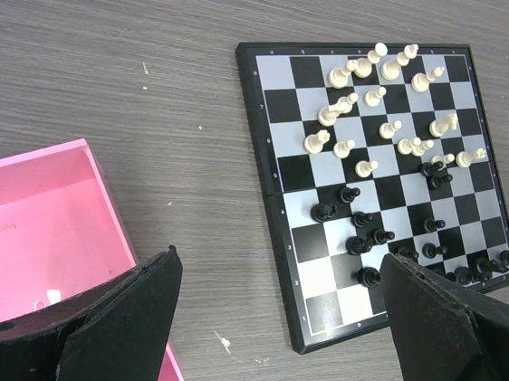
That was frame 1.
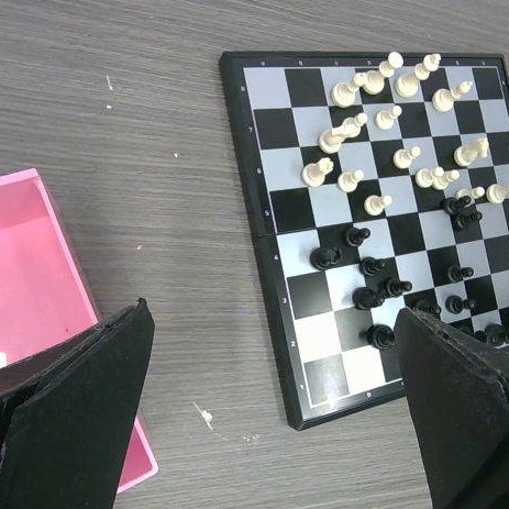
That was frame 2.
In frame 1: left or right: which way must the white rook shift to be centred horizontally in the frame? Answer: left
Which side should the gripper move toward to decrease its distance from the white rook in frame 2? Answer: right
